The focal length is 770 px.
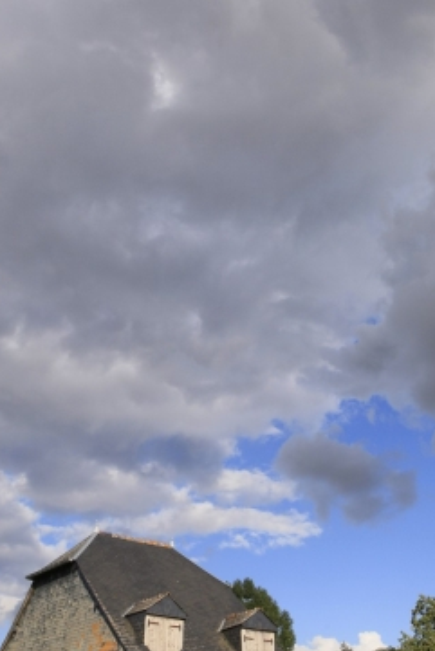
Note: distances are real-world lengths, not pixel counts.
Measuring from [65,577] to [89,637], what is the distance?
10.3 ft

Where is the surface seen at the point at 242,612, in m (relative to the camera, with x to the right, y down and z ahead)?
(0.87, 10.03, 26.09)

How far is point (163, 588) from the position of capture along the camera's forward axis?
26123 millimetres

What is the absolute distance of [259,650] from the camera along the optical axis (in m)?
24.6

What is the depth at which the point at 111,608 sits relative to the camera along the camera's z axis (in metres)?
23.7

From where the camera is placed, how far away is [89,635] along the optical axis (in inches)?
933

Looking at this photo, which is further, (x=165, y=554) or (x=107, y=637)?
(x=165, y=554)

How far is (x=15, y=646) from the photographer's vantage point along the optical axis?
93.0 feet

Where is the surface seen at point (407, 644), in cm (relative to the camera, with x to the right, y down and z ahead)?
(725, 1237, 2859)

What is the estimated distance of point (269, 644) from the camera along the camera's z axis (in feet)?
81.8

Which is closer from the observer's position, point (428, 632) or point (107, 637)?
point (107, 637)

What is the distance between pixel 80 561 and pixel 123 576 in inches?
61.0

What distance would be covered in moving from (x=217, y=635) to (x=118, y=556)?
4.80m

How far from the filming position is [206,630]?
24.8 m

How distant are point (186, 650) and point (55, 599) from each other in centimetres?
583

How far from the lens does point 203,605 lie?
2638cm

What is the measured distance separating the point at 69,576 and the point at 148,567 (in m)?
2.90

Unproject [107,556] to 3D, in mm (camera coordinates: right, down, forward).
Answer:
(-3884, 8316, 27081)

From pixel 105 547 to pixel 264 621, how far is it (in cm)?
639

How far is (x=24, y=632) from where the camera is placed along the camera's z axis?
28034mm
